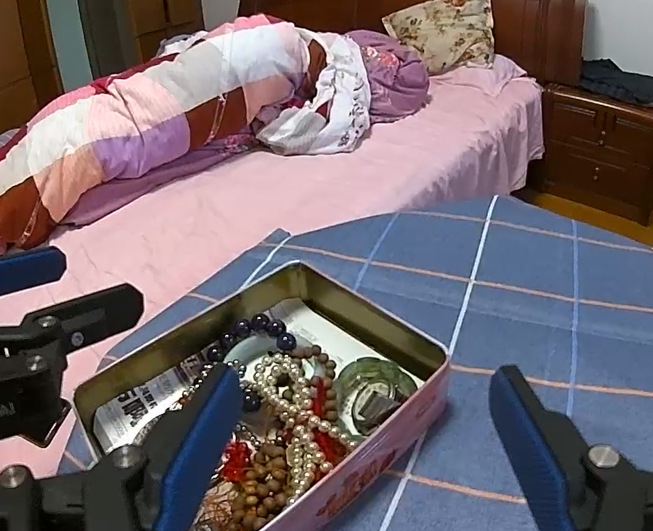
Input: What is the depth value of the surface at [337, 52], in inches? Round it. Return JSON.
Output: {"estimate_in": 44}
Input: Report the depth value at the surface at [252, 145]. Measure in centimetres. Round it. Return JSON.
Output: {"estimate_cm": 106}
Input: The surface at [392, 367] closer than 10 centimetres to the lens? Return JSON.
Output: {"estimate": false}
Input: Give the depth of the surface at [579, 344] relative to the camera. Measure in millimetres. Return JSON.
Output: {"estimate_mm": 271}
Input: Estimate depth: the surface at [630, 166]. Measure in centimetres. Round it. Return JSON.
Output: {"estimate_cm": 127}
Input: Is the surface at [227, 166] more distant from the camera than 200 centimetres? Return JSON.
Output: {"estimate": false}
